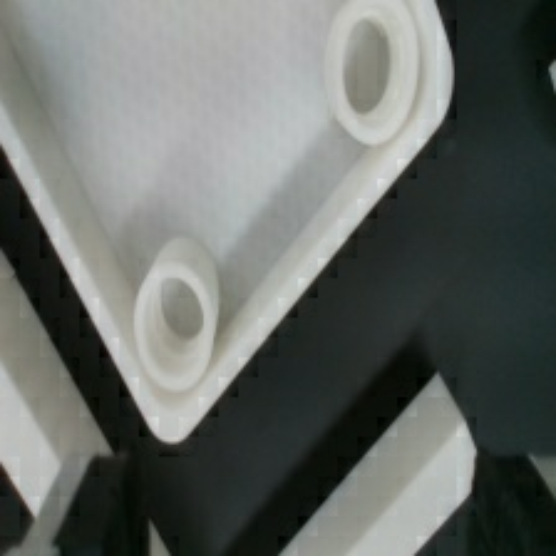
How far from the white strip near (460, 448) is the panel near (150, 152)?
~6.4 in

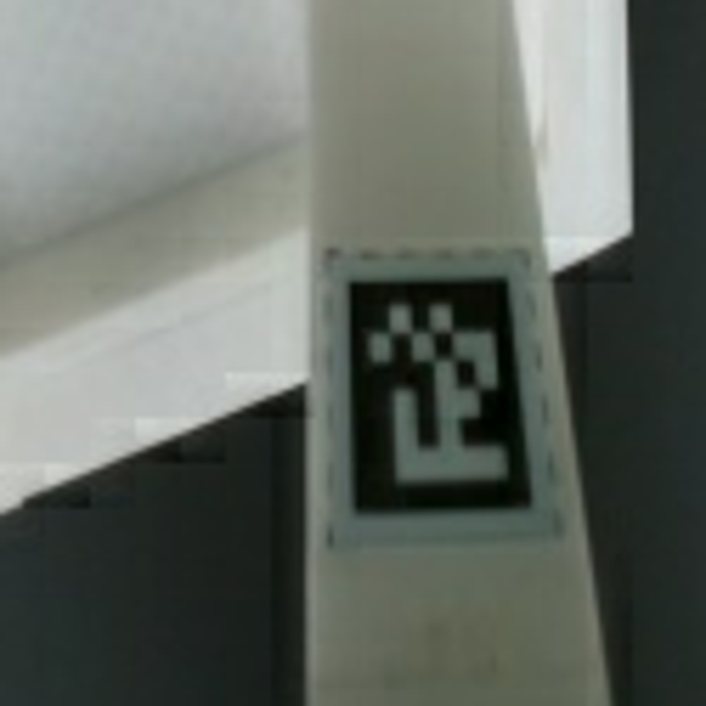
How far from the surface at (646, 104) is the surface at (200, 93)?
~5.0 in

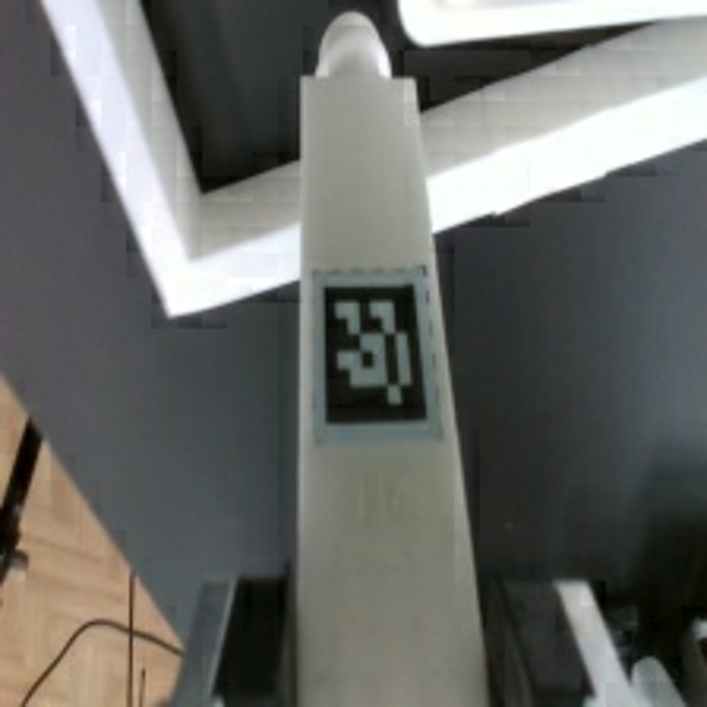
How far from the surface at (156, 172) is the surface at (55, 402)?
~6.8 in

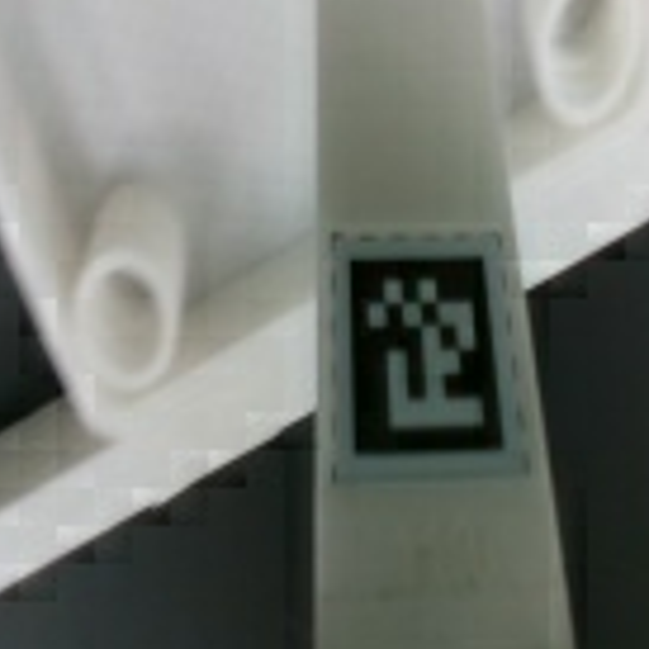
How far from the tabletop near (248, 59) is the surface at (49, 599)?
~7.1 in

